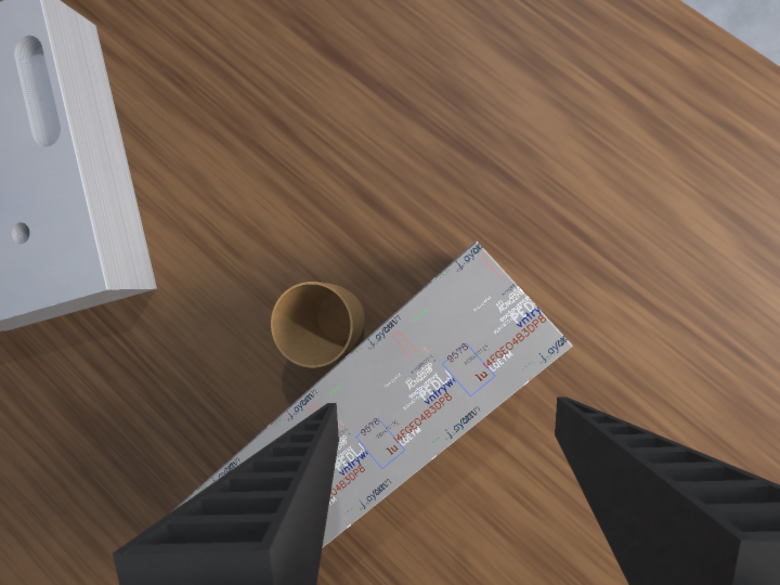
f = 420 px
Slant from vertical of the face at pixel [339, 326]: 90 degrees
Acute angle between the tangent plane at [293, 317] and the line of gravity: 5 degrees
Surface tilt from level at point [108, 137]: 90 degrees
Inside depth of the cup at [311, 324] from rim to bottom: 2 in
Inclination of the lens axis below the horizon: 80 degrees
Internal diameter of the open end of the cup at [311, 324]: 2 in
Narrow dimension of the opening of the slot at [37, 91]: 1 in
